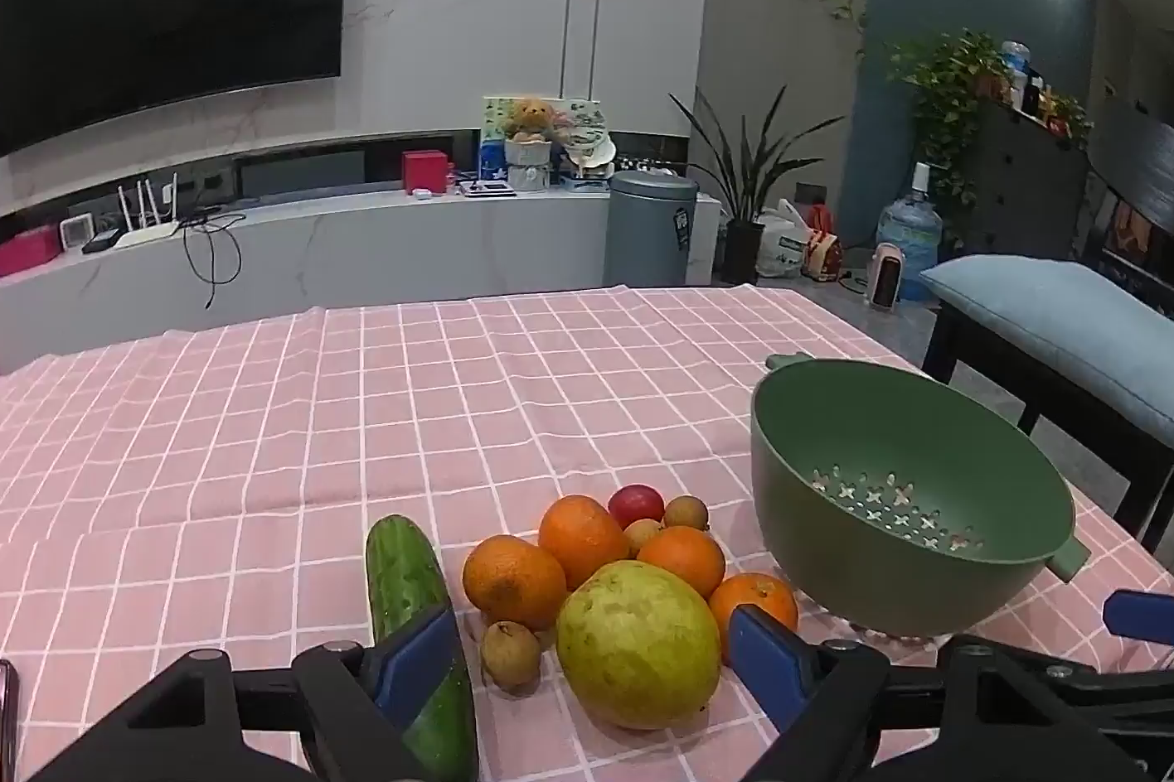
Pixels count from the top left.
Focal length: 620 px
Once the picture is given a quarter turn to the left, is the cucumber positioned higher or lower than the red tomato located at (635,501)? lower
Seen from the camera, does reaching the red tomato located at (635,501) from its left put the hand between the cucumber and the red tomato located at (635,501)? yes
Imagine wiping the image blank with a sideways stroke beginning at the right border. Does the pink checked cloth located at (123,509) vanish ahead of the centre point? no
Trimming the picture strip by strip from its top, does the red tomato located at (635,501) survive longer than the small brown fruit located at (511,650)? no
